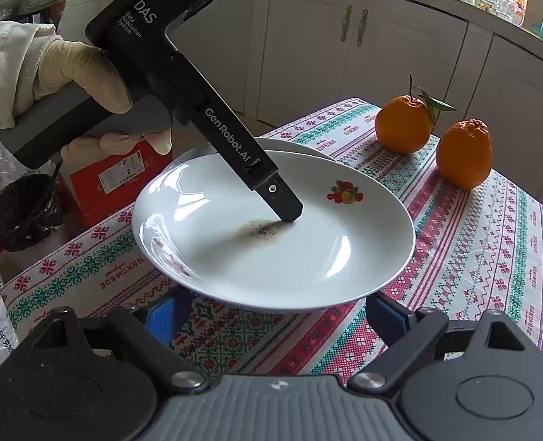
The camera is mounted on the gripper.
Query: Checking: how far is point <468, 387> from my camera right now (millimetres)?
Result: approximately 47 millimeters
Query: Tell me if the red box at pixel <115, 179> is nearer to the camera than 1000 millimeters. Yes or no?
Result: yes
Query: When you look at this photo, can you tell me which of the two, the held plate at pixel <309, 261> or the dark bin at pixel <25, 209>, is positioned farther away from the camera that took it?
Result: the dark bin
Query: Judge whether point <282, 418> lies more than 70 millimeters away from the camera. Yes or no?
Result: no
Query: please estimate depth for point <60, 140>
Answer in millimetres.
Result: approximately 170 millimeters
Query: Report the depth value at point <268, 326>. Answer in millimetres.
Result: approximately 202 millimeters
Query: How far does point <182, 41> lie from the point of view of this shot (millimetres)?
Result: approximately 1379 millimeters
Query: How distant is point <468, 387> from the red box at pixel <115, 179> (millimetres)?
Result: approximately 822 millimeters
